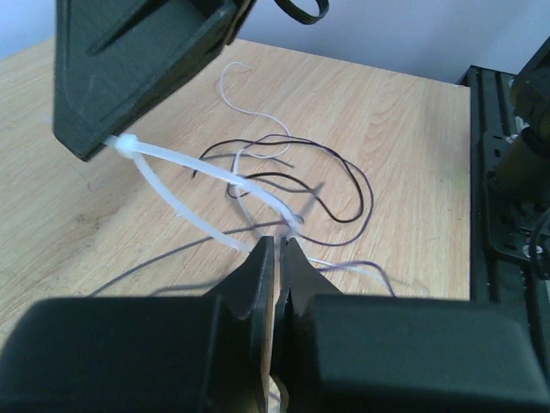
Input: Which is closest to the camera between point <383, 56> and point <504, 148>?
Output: point <504, 148>
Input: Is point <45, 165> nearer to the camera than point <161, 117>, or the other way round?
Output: point <45, 165>
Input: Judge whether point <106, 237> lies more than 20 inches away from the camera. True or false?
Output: false
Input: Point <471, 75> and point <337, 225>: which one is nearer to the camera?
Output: point <337, 225>
